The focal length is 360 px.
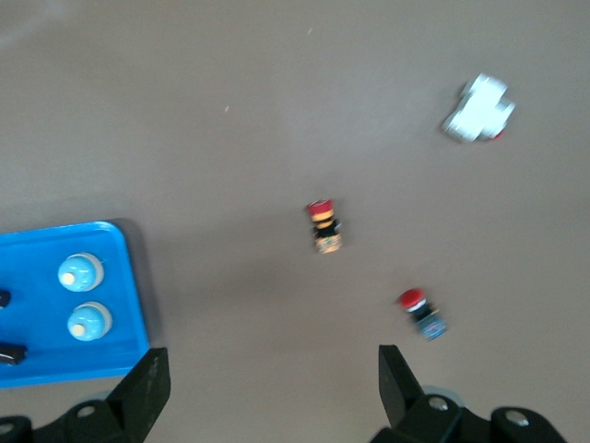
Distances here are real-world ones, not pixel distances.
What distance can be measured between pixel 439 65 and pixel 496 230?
10.45 inches

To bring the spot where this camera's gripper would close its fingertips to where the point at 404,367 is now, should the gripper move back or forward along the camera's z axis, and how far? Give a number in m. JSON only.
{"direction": "back", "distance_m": 0.036}

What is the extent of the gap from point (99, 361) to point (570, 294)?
2.608 ft

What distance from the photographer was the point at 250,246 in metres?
0.581

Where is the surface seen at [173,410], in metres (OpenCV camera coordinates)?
(-0.222, 0.338, 0.638)

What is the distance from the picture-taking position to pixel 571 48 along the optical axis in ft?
1.659

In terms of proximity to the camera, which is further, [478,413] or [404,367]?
[478,413]

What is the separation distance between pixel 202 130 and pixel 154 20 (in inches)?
6.87

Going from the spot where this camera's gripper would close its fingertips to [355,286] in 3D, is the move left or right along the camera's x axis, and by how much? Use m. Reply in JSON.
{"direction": "right", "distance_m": 0.106}

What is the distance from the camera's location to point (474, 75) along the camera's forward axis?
0.519 metres

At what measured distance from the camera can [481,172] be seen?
1.777ft

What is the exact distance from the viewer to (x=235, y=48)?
0.531 meters

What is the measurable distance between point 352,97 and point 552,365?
54.7 centimetres

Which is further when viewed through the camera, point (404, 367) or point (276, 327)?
point (276, 327)

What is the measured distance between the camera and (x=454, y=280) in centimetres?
57.2

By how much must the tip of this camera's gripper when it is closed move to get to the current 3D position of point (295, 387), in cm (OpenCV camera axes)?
(0.8, 22.6, 45.5)

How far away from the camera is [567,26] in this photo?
1.645 ft

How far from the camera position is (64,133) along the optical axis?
56.4 cm

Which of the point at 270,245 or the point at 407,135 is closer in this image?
the point at 407,135

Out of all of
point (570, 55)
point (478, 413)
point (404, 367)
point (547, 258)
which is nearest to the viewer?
point (404, 367)

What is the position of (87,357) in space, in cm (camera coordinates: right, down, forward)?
(-37.0, 23.7, 62.3)

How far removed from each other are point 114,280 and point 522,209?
66.9 cm

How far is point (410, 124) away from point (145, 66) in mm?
413

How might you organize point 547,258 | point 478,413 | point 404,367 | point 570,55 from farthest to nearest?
point 478,413
point 547,258
point 570,55
point 404,367

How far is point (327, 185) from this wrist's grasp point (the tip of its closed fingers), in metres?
0.416

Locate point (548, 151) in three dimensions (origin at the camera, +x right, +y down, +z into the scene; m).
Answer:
(0.379, -0.107, 0.531)

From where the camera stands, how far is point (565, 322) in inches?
22.60
